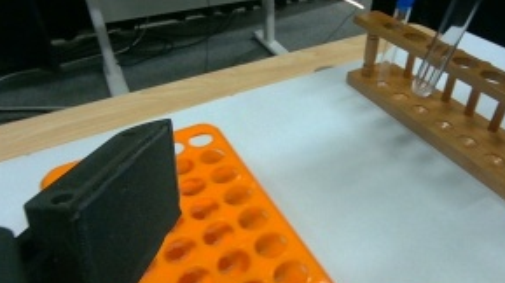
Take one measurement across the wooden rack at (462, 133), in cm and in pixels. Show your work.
Actual size ≈ 9.0 cm
Edge pixels: (435, 148), (479, 60)
Size in pixels = sqrt((479 - 435)^2 + (148 - 60)^2) = 98 px
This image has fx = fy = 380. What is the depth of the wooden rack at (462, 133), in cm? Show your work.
Distance from the camera = focal length * actual size / size in pixels = 380 * 9.0 / 98 = 34.9 cm
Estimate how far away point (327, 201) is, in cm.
31.0
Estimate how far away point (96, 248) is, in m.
0.062
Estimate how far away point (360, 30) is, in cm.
221.2
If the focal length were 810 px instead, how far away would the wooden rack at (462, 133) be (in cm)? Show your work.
Distance from the camera = focal length * actual size / size in pixels = 810 * 9.0 / 98 = 74.4 cm
